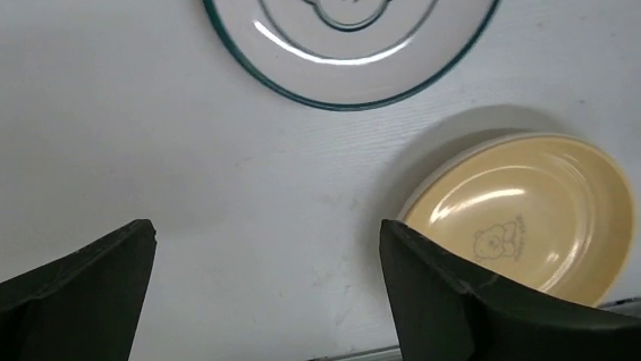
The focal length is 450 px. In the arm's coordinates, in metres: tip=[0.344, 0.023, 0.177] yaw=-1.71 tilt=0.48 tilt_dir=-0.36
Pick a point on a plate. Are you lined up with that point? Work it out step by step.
Plate: at (347, 5)
Going straight down, the gripper lands at: (245, 108)
Error right in the picture ≈ 0.064 m
Error up in the picture ≈ 0.063 m
Picture right, in the arm's axes = (cos(yaw), sin(yaw)) = (cos(-1.71), sin(-1.71)) = (-0.139, -0.990)
Picture up, in the arm's axes = (-sin(yaw), cos(yaw)) = (0.990, -0.139)
Move = error right × picture right + error up × picture up = 0.064 × (-0.139, -0.990) + 0.063 × (0.990, -0.139) = (0.053, -0.072) m
Target = tip + move = (0.344, 0.023) + (0.053, -0.072) = (0.397, -0.049) m
Length of the move = √(0.053² + (-0.072)²) = 0.089 m
Lined up (within 0.02 m)? 0.089 ≥ 0.02, so no
